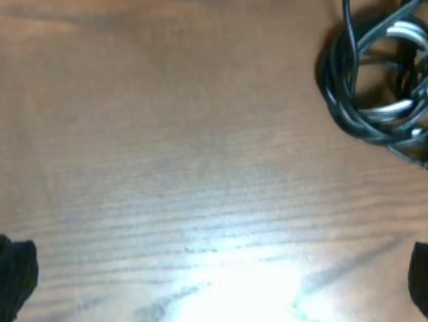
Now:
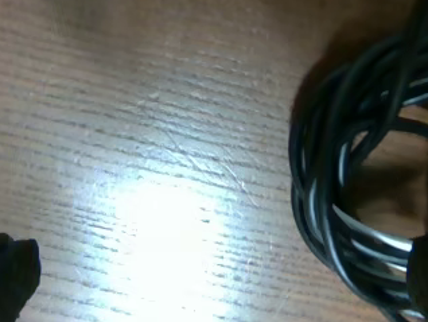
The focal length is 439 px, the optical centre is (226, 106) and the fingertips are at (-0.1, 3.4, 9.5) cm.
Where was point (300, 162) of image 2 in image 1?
[329, 97]
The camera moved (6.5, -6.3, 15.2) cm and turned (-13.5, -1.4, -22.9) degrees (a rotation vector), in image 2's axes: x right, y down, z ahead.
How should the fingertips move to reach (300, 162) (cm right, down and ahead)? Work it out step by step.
In image 1: (329, 97)
Lens distortion: small
With the camera's turn undone = (329, 97) rotated by (13.5, 1.4, 22.9) degrees = (359, 38)
Disparity in y = 38 - 162 = -124 px
Pixels from centre = 38 - 106 = -68 px
Depth = (focal length * move down - pixels from centre * move ahead) / disparity = (439 * (-6.3) - (-68) * 15.2) / (-124) = (-2765.7 - (-1033.6)) / (-124) = -1732.1 / (-124) = 14.0 cm
Right of the camera = (x - centre x) * depth / focal length = (300 - 226) * 14.0 / 439 = 2.4 cm
Down from the camera = (y - centre y) * depth / focal length = (162 - 106) * 14.0 / 439 = 1.8 cm
Offset = (right, down, depth) - fingertips = (2.4, 1.8, 14.0) - (-0.1, 3.4, 9.5) = (2.5, -1.6, 4.5) cm
Would closing now pinch that exact spot? no
